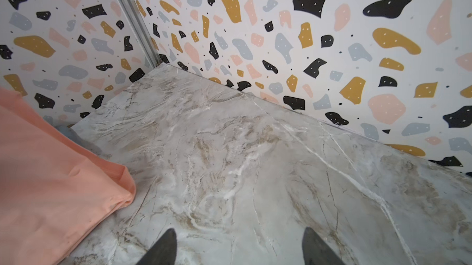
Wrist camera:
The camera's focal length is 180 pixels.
To bring the tool in line with the cloth at 58,188, nudge it left.
The remaining forward travel before the fingers are even with the cloth at 58,188 is 130 mm.
